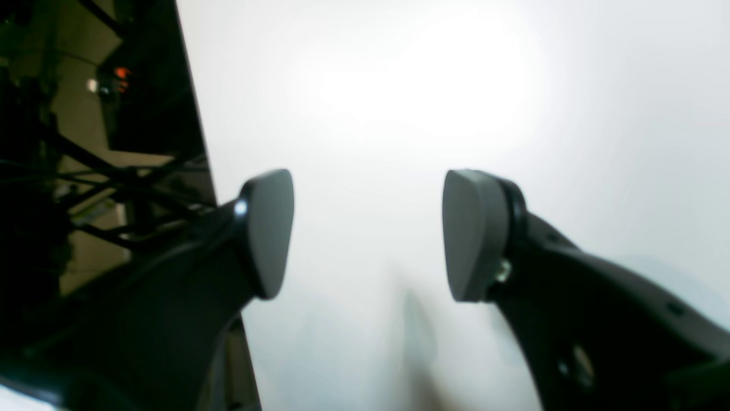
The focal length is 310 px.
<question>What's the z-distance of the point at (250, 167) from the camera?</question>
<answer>Approximately 31.2cm</answer>
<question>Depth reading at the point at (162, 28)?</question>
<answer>Approximately 94.7cm</answer>
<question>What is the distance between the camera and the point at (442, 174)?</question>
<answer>Approximately 21.2cm</answer>
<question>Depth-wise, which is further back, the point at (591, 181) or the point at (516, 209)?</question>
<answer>The point at (591, 181)</answer>
